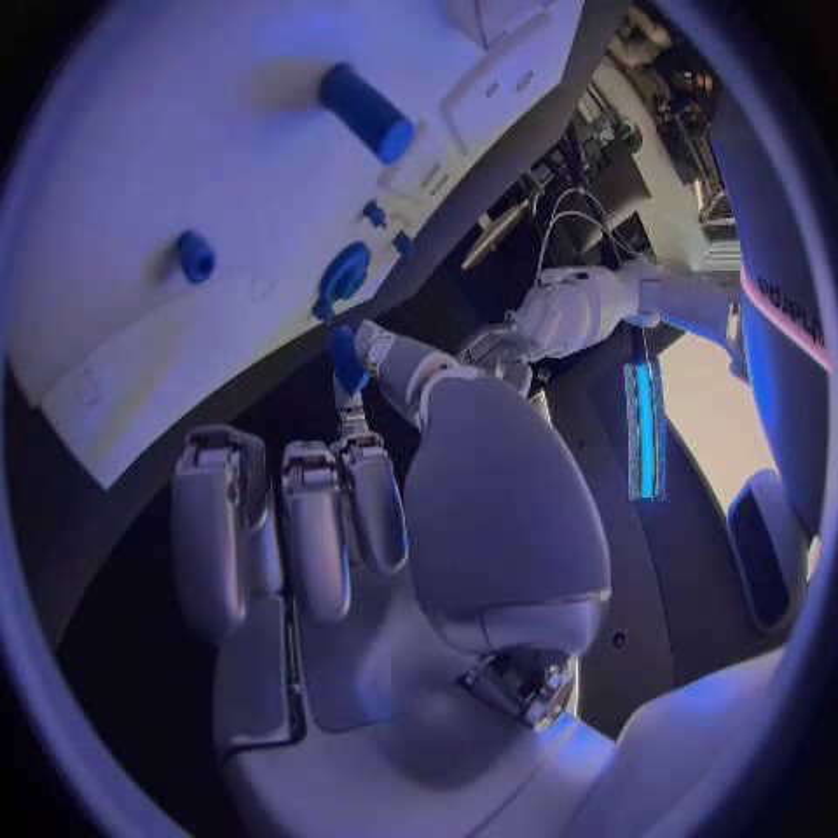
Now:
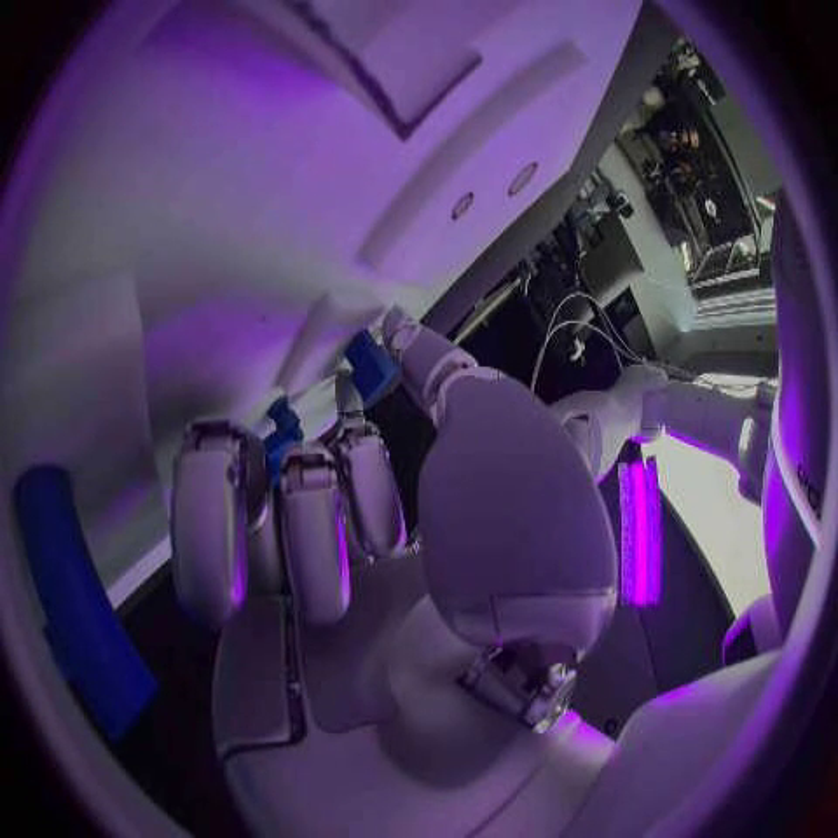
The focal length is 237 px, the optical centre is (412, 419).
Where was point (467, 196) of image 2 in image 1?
[494, 84]
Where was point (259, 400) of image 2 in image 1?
[367, 189]
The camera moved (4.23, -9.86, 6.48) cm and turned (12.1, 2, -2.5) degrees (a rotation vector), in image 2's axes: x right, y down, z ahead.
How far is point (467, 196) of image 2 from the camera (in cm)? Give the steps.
Same point in image 1: (494, 84)
Lens distortion: too large to triangulate
Depth ≈ 8.2 cm
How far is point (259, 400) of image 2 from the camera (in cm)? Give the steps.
Same point in image 1: (367, 189)
Lens distortion: too large to triangulate
Depth ≈ 10.3 cm
